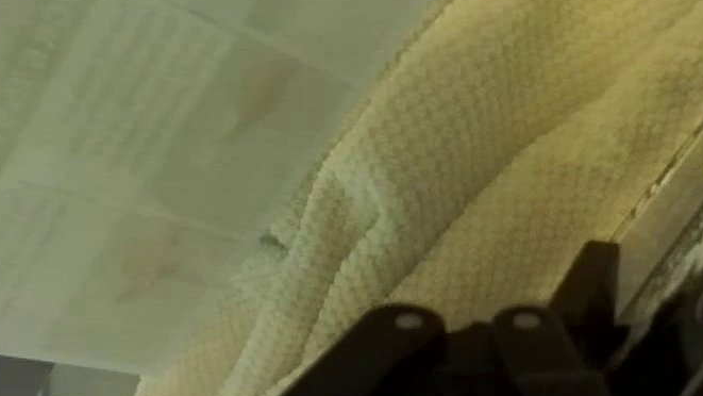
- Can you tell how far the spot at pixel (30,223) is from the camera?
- 17.2 centimetres
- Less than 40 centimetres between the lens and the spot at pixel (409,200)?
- Yes
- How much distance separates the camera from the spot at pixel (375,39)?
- 16.5 centimetres
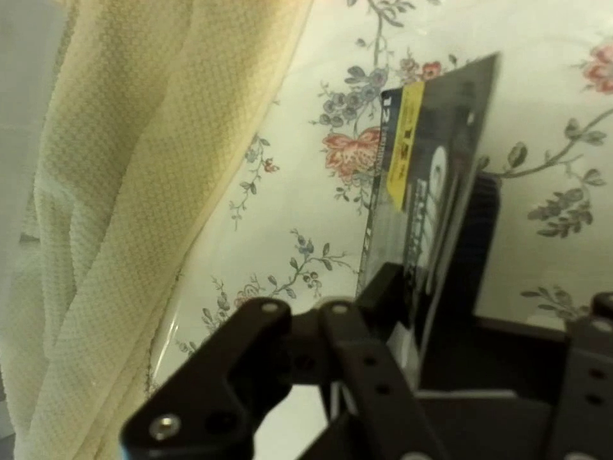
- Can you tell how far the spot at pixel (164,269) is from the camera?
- 29.5 centimetres
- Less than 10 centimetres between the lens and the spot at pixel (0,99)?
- No
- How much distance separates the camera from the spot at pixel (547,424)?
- 7.7 centimetres
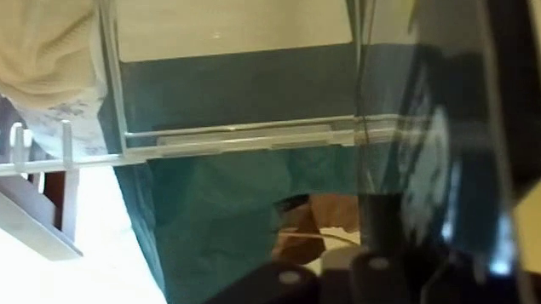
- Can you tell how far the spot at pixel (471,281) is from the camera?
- 10.1 centimetres
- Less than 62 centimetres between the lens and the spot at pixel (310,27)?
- Yes
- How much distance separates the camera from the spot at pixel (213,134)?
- 41.2 centimetres
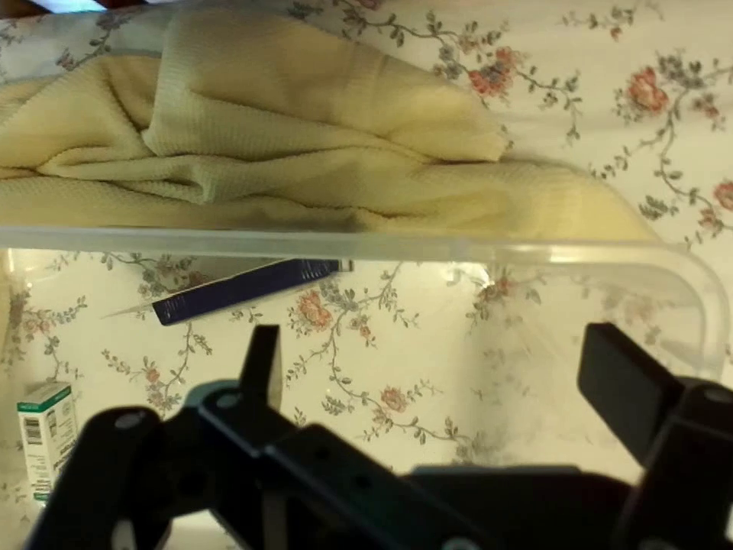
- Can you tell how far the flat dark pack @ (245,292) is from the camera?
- 40.3 centimetres
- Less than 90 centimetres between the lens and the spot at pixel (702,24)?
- Yes
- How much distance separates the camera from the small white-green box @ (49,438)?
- 51.7 centimetres
